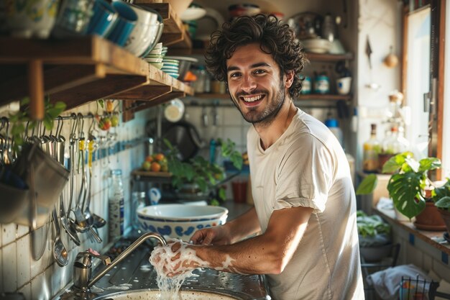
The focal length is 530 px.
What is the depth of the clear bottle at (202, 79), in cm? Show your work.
Endpoints: (201, 65), (201, 92)
Real size ≈ 19.9 cm
Apparent size = 92 − 65 = 27 px
Distance from the camera = focal length × real size ÷ apparent size = 530 × 19.9 ÷ 27 = 390.6 cm
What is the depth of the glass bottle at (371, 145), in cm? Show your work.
Endpoints: (373, 123), (370, 172)
Real size ≈ 33.4 cm
Apparent size = √((373 − 370)² + (172 − 123)²) = 49 px
Distance from the camera = focal length × real size ÷ apparent size = 530 × 33.4 ÷ 49 = 361.3 cm
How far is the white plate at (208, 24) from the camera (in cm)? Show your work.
Endpoints: (216, 10), (197, 39)
Real size ≈ 26.6 cm
Apparent size = √((216 − 197)² + (39 − 10)²) = 35 px
Distance from the camera = focal length × real size ÷ apparent size = 530 × 26.6 ÷ 35 = 402.8 cm
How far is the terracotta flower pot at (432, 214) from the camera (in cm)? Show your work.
Endpoints: (413, 223), (445, 223)
Real size ≈ 15.0 cm
Apparent size = 445 − 413 = 32 px
Distance from the camera = focal length × real size ÷ apparent size = 530 × 15.0 ÷ 32 = 248.4 cm
